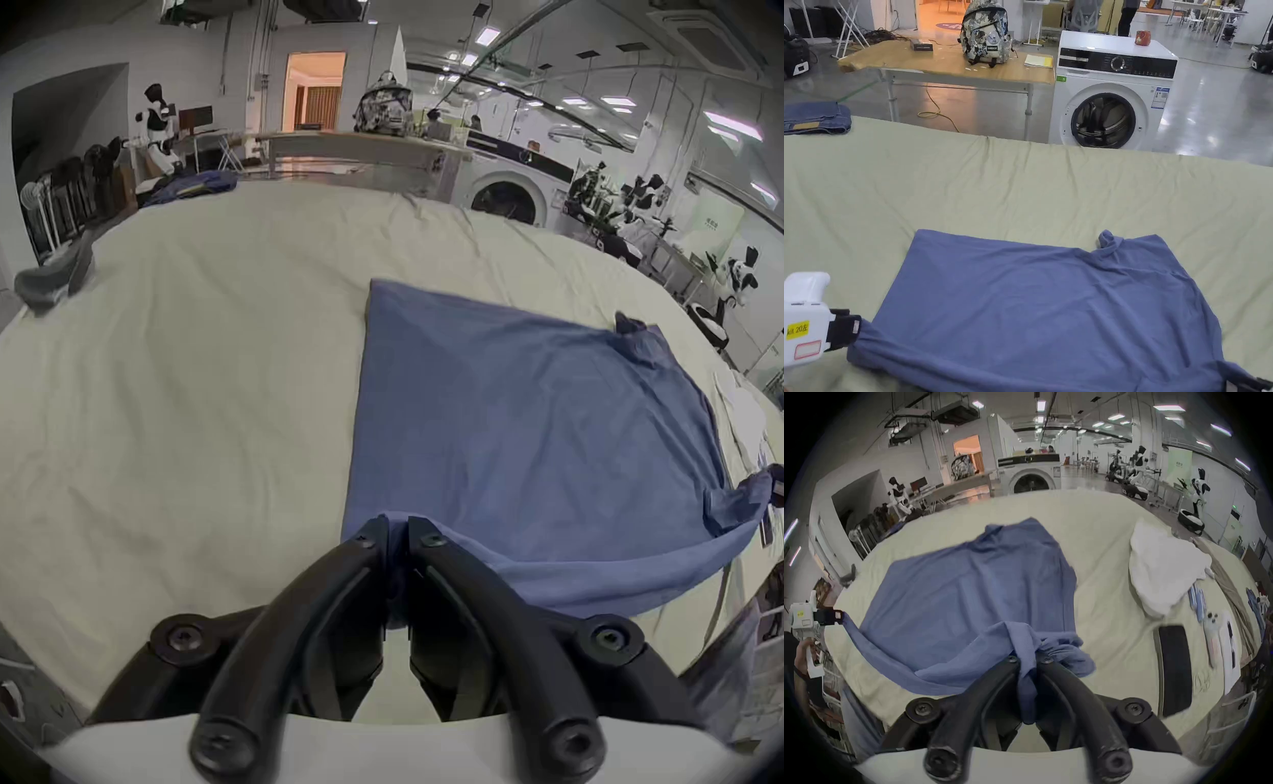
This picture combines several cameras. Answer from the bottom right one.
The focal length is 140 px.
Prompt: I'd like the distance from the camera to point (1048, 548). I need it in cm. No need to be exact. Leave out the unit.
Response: 34

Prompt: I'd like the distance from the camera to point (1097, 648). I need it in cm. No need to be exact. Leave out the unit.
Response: 19

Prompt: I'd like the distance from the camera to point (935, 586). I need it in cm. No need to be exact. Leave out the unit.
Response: 32

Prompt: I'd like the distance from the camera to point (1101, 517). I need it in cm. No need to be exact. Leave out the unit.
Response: 46

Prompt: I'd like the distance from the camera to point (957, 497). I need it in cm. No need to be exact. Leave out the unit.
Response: 429

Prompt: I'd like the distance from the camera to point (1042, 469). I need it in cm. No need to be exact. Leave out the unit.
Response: 104

